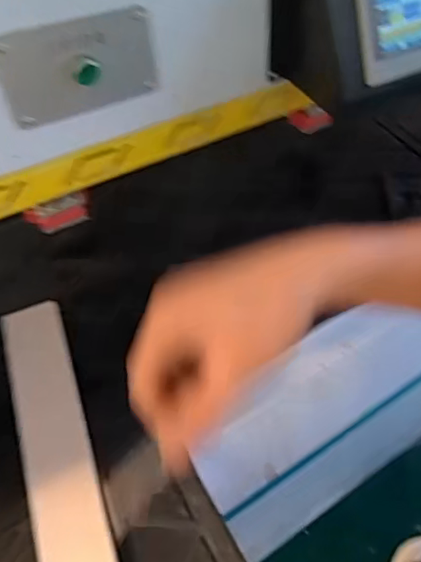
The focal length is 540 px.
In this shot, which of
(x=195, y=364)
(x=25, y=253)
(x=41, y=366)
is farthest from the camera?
(x=25, y=253)

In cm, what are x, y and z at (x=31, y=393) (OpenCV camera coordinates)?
(-21.1, 13.0, 73.9)

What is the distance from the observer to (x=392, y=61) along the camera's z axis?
57.6 cm

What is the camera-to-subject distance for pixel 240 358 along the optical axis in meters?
0.307

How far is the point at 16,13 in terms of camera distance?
485 millimetres

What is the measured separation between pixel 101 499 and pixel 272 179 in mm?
576

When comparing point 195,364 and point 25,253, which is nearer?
point 195,364

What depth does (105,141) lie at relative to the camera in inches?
24.27

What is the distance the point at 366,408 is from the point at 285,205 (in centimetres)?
37.0

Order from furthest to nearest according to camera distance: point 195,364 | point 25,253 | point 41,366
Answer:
1. point 25,253
2. point 41,366
3. point 195,364

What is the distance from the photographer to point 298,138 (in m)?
0.987

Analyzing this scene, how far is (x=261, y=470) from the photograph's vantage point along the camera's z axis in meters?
0.792

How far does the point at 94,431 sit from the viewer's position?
733 mm

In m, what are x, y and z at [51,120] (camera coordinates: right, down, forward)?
(-0.157, -0.168, 0.569)

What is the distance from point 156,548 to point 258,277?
0.416 metres

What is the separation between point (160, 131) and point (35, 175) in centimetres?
14.3

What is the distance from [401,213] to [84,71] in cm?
60.8

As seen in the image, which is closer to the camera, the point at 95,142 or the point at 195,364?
the point at 195,364

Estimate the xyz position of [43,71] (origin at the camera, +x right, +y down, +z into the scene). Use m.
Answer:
(-0.155, -0.204, 0.527)

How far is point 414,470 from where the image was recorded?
144.9cm

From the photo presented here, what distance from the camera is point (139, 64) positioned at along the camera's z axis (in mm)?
566

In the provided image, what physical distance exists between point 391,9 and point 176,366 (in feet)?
1.592
